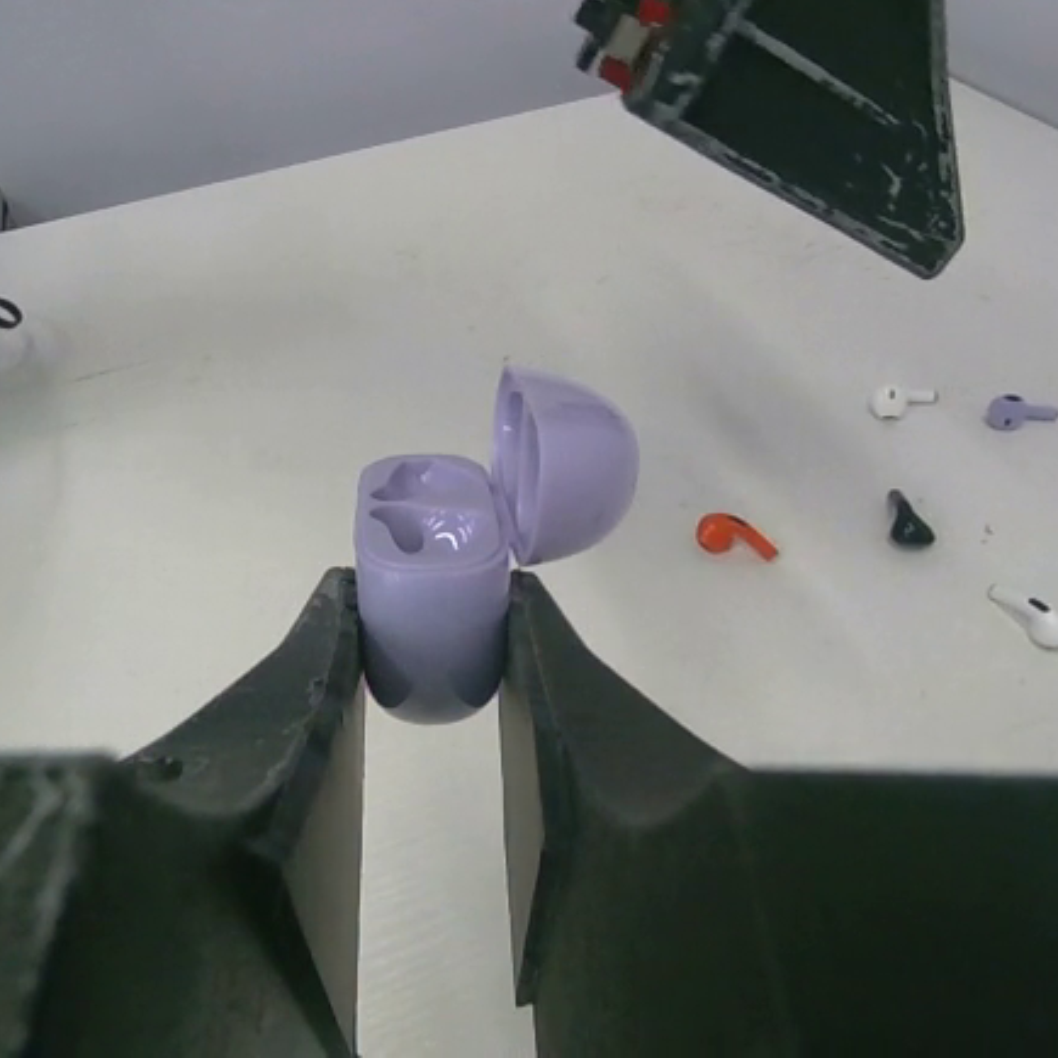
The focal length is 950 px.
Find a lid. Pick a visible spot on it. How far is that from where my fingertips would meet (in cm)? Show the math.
Where the fingertips would meet: at (439, 593), depth: about 14.9 cm
Lid: at (567, 451), depth: about 11.9 cm
Ahead = object depth - fingertip depth = 11.9 - 14.9 = -3.0 cm
Right of the fingertips: about 1.6 cm
Down from the fingertips: about -2.1 cm
Total distance = sqrt(ahead^2 + right^2 + down^2) = sqrt((-3.0)^2 + 1.6^2 + (-2.1)^2) = 4.0 cm
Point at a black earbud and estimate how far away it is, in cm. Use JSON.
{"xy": [908, 533], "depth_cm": 37.6}
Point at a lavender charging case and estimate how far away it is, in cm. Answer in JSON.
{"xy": [441, 524], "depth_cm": 12.4}
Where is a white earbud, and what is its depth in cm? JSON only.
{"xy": [1054, 631], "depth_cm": 33.9}
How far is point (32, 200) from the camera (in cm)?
72.9
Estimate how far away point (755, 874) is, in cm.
4.1
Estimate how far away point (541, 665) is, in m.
0.104
